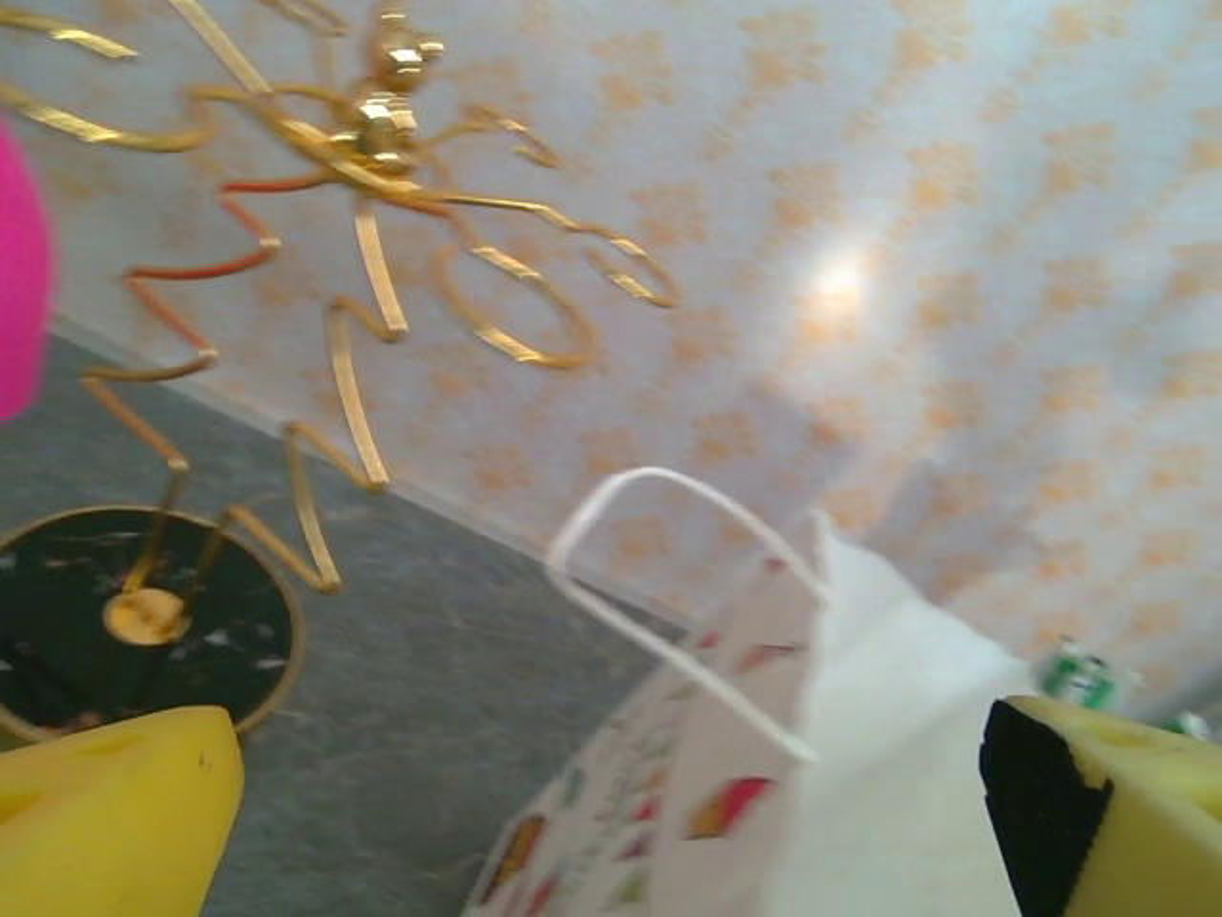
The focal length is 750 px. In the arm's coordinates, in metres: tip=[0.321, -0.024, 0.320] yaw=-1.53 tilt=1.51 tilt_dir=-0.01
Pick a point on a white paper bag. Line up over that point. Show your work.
White paper bag: at (787, 772)
Spot straight below the gripper: below the image
Gap right in the image: about 0.080 m
Gap up in the image: about 0.055 m
Image right, in the arm's axes = (cos(yaw), sin(yaw)) = (cos(-1.53), sin(-1.53)) = (0.041, -0.999)
Image up, in the arm's axes = (-sin(yaw), cos(yaw)) = (0.999, 0.041)
Move = gap right * image right + gap up * image up = 0.080 * (0.041, -0.999) + 0.055 * (0.999, 0.041) = (0.058, -0.078) m
Goal = tip + move = (0.321, -0.024) + (0.058, -0.078) = (0.379, -0.102) m
Distance to move = sqrt(0.058^2 + (-0.078)^2) = 0.097 m
Lined up already (within 0.02 m)? 0.097 >= 0.02, so no
